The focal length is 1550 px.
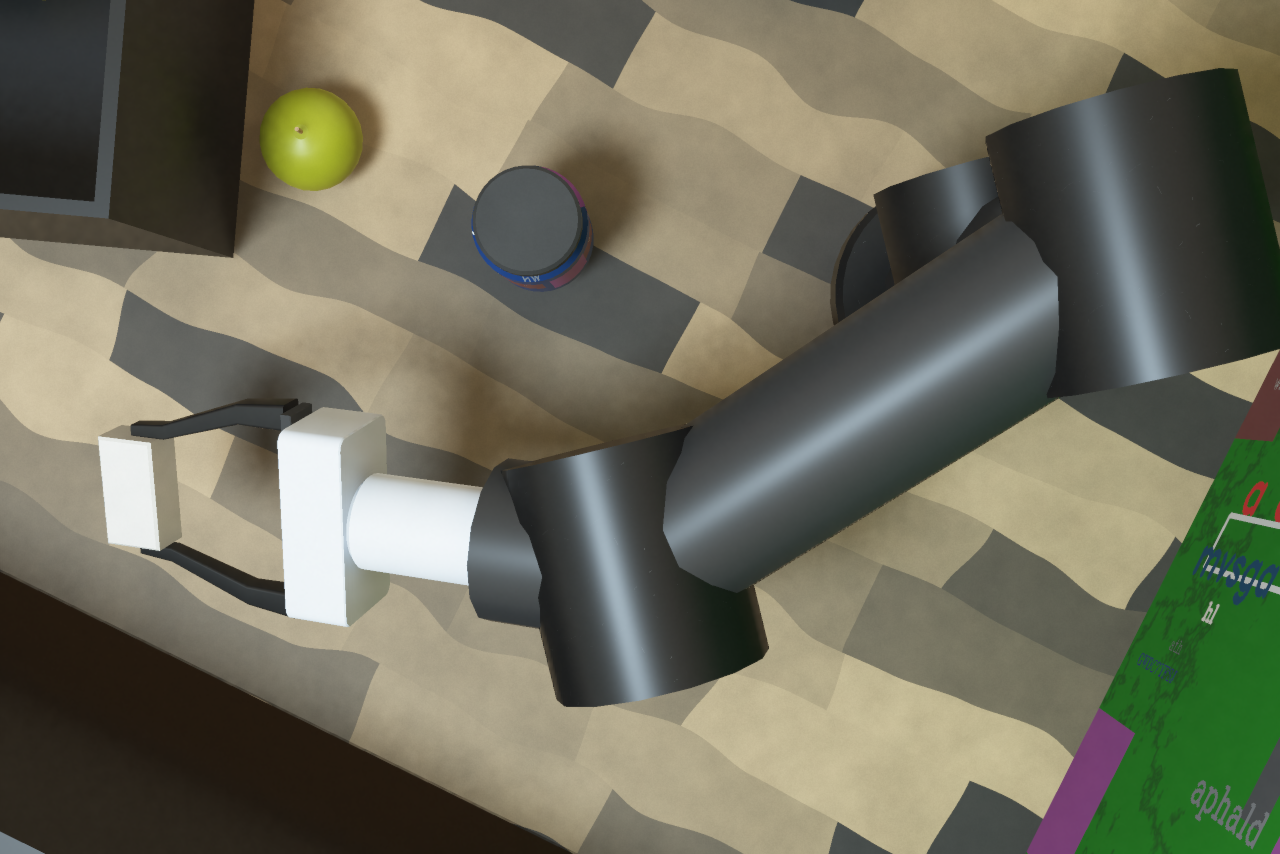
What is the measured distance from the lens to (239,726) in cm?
103.8

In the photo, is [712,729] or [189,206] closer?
[189,206]

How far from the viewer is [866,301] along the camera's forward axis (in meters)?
0.921

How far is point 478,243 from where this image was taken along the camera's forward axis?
0.849m

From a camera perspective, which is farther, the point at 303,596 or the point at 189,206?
the point at 189,206

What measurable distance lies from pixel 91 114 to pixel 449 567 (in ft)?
1.347

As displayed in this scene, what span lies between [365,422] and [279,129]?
0.739 feet

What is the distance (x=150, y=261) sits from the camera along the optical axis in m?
0.959

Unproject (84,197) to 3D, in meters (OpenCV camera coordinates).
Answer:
(-0.342, -0.141, 0.956)

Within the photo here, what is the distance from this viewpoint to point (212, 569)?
32.17 inches

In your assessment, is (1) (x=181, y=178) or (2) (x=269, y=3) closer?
(1) (x=181, y=178)

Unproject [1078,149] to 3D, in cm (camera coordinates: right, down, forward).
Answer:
(17.3, -10.9, 61.2)

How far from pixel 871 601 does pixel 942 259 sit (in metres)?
0.342

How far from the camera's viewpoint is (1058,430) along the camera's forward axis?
3.141 feet

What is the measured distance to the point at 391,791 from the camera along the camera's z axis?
1058 mm

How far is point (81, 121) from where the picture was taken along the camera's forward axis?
95.5cm

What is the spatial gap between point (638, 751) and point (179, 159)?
443 millimetres
